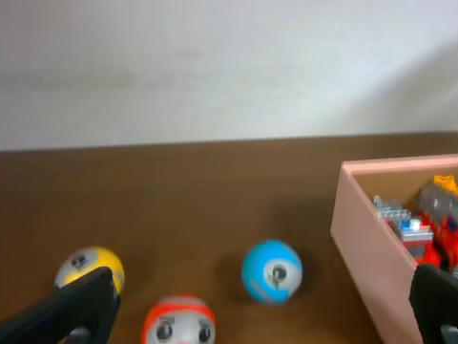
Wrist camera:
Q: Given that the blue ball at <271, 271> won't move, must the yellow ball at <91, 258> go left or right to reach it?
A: right
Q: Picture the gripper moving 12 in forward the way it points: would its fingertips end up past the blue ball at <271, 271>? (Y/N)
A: Y
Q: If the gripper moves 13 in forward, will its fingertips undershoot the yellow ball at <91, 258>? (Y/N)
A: N
